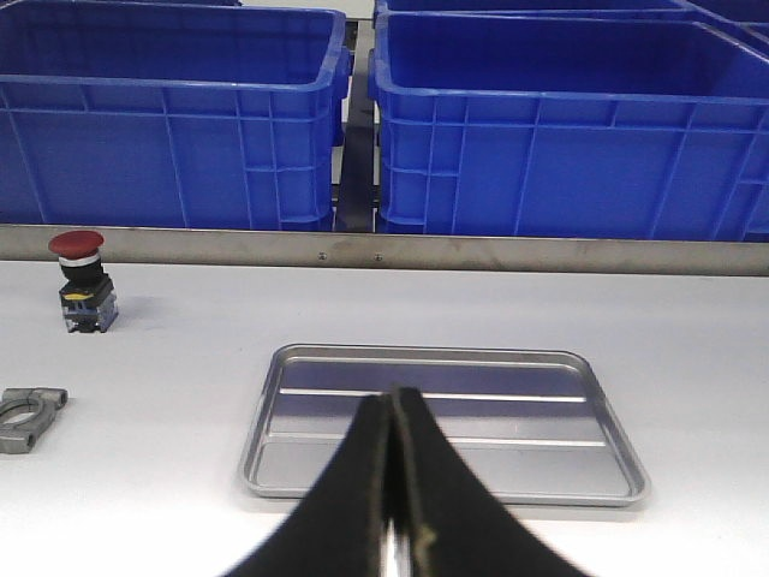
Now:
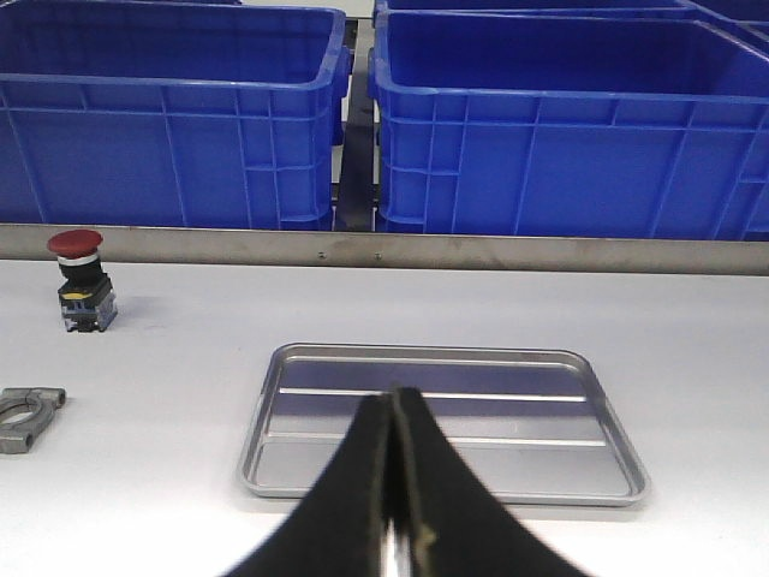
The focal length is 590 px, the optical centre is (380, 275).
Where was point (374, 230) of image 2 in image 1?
[374, 231]
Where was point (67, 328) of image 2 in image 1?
[68, 329]
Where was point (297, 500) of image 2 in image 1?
[297, 500]
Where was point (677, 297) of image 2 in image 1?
[676, 298]
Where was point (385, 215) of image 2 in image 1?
[385, 216]
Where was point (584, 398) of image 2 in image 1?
[584, 399]
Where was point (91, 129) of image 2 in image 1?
[92, 130]
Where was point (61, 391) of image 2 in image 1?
[63, 391]
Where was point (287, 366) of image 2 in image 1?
[288, 366]
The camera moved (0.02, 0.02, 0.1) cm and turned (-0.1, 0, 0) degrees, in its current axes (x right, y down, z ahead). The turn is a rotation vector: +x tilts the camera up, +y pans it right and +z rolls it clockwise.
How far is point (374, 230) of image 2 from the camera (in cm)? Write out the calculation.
Same point in image 1: (374, 231)
Lens distortion: small
Without the rotation = (374, 231) rotated by (0.1, 0, 0) degrees = (374, 230)
Shift in x = 374 - 374 = 0 px, too small to triangulate
Estimated depth ≈ 60.9 cm
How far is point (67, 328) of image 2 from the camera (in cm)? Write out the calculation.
Same point in image 1: (68, 329)
Lens distortion: small
Without the rotation = (68, 329) rotated by (0.1, 0, 0) degrees = (68, 328)
Shift in x = 68 - 67 = 1 px, too small to triangulate
Estimated depth ≈ 47.9 cm
